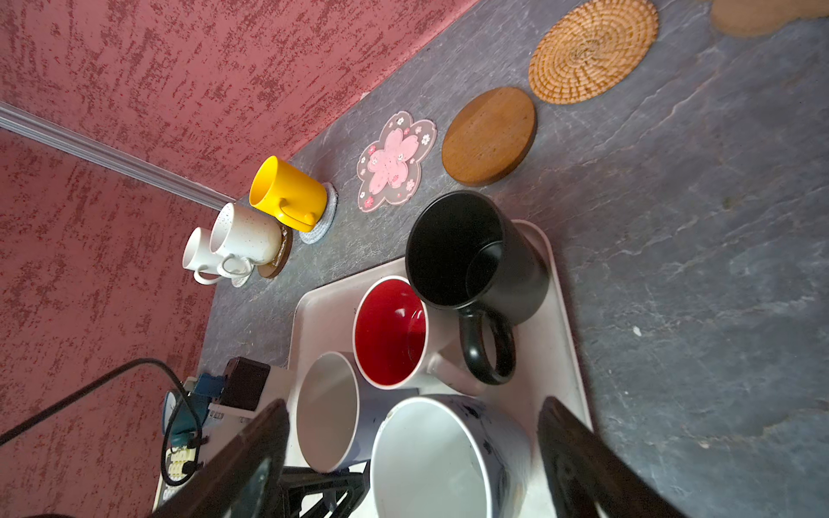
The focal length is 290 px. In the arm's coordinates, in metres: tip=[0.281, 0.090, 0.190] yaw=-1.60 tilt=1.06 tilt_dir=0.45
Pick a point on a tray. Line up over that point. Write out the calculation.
Tray: pixel (548, 374)
Going straight down, the gripper lands at: (560, 406)
Error right in the image ≈ -0.004 m
Error up in the image ≈ 0.021 m
Image right, in the arm's axes = (cos(yaw), sin(yaw)) = (cos(-1.60), sin(-1.60)) = (-0.029, -1.000)
Image up, in the arm's axes = (-sin(yaw), cos(yaw)) = (1.000, -0.029)
Move = error right × image right + error up × image up = -0.004 × (-0.029, -1.000) + 0.021 × (1.000, -0.029) = (0.021, 0.003) m
Target = tip + move = (0.281, 0.090) + (0.021, 0.003) = (0.302, 0.093) m
Length of the move = √(0.021² + 0.003²) = 0.021 m
Lined up already (within 0.02 m)? 0.021 ≥ 0.02, so no
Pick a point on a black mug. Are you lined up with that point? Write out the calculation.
Black mug: pixel (476, 270)
Going straight down, the gripper lands at: (560, 406)
Error right in the image ≈ -0.050 m
Error up in the image ≈ 0.111 m
Image right, in the arm's axes = (cos(yaw), sin(yaw)) = (cos(-1.60), sin(-1.60)) = (-0.029, -1.000)
Image up, in the arm's axes = (-sin(yaw), cos(yaw)) = (1.000, -0.029)
Move = error right × image right + error up × image up = -0.050 × (-0.029, -1.000) + 0.111 × (1.000, -0.029) = (0.112, 0.047) m
Target = tip + move = (0.281, 0.090) + (0.112, 0.047) = (0.393, 0.137) m
Length of the move = √(0.112² + 0.047²) = 0.121 m
Lined up (within 0.02 m)? 0.121 ≥ 0.02, so no
